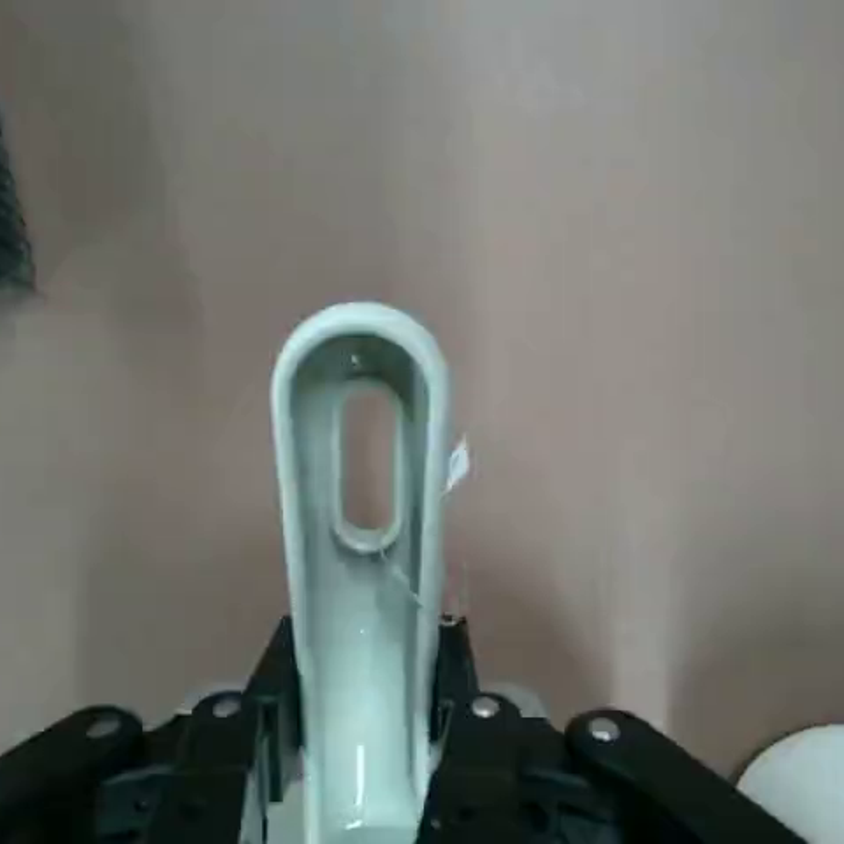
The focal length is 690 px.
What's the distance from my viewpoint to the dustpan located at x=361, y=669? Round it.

The distance between the camera and the dustpan located at x=361, y=669 comes out to 14 cm.

